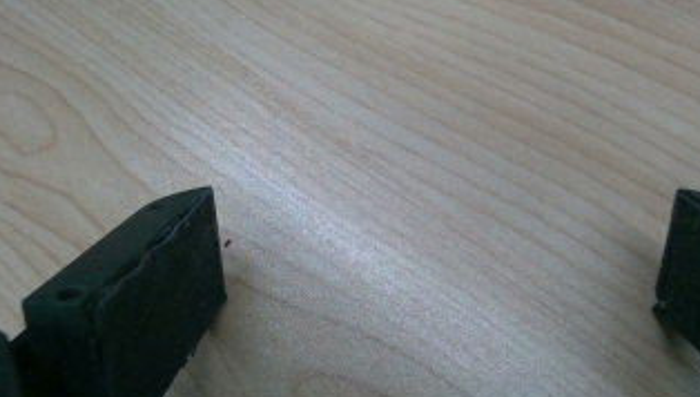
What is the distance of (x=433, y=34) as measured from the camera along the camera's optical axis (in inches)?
4.96

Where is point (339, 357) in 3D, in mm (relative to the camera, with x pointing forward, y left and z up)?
(93, 2, -30)

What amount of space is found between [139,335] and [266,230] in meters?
0.044

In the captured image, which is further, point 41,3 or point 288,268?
point 41,3

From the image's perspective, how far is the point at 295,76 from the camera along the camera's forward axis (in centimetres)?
12.4

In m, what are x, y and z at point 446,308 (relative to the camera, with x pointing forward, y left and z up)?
(0.095, -0.019, -0.022)

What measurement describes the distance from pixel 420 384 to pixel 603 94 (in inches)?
3.19

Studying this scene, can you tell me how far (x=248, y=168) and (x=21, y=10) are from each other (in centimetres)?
8.8

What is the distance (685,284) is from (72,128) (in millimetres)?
134

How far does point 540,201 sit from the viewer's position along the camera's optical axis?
0.337 feet

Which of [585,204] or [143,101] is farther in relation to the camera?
[143,101]

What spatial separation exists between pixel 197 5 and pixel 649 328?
0.450 ft

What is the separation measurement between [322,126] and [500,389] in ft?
0.226

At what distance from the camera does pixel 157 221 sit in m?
0.073

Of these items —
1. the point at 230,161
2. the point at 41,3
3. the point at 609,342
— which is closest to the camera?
the point at 609,342

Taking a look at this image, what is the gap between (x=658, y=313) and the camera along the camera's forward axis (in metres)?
0.090

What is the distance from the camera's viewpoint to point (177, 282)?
0.074 m

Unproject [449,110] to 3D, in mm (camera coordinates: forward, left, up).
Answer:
(115, -24, 21)

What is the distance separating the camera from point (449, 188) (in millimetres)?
106

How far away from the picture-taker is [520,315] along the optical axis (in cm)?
9.3

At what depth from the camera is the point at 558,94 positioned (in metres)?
0.114

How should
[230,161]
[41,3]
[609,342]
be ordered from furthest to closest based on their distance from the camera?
[41,3], [230,161], [609,342]

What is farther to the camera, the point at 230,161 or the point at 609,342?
the point at 230,161
